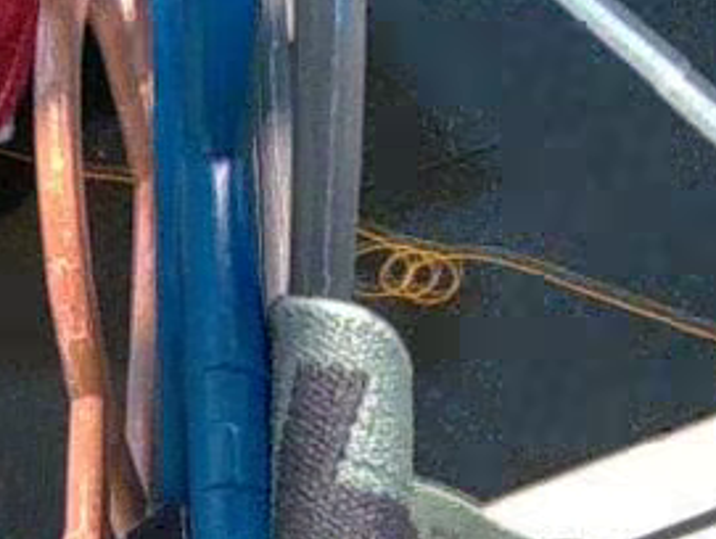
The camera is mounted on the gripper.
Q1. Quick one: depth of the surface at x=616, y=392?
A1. 1.055 meters

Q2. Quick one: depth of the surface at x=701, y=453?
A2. 1.006 meters

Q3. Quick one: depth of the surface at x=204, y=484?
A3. 0.080 meters

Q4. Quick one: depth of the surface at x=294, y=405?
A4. 0.081 meters

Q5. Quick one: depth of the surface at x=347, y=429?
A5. 0.079 meters

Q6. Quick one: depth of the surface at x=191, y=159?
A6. 0.089 meters

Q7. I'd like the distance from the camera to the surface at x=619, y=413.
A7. 1.038 meters

